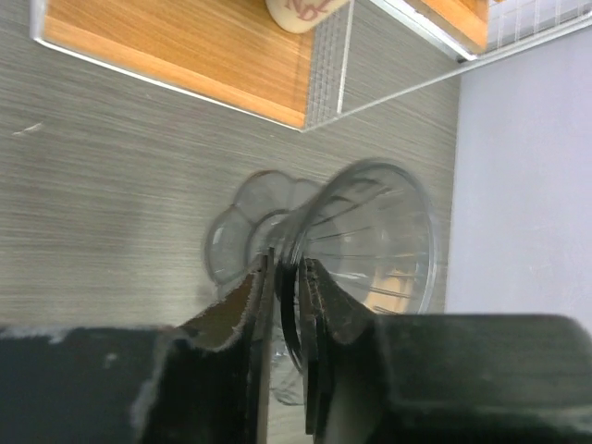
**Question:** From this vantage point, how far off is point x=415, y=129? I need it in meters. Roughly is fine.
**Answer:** 0.64 meters

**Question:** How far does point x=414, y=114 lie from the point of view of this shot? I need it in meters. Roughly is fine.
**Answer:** 0.64 meters

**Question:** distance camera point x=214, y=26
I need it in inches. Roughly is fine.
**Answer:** 16 inches

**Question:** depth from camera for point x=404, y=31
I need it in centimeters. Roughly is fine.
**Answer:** 63 centimeters

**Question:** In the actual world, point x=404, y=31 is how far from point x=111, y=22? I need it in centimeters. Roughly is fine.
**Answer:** 48 centimeters

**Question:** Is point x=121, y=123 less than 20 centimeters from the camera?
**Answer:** no

